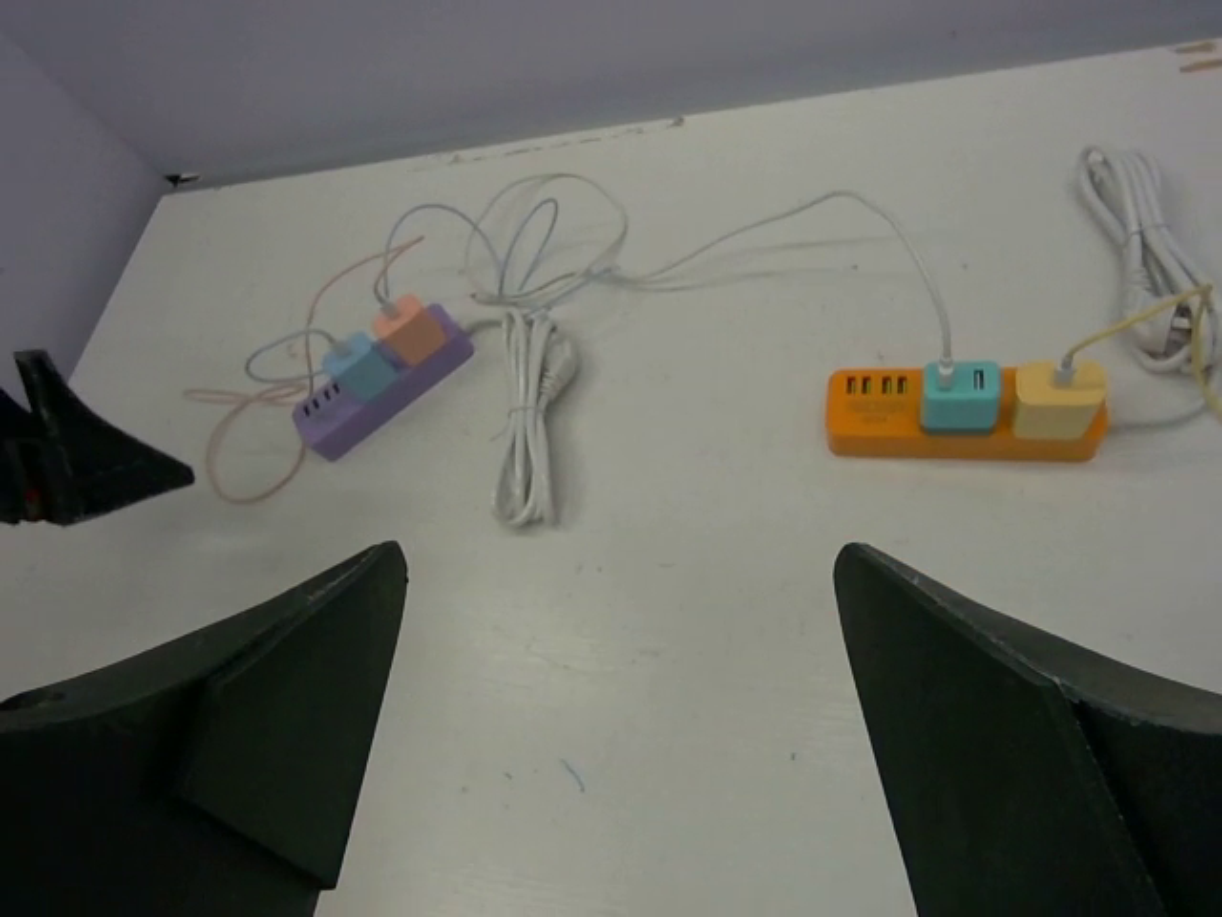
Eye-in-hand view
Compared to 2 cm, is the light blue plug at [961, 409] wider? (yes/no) yes
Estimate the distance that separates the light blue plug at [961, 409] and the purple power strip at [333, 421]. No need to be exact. As the crow flies, the light blue plug at [961, 409] to the purple power strip at [333, 421] is 47 cm.
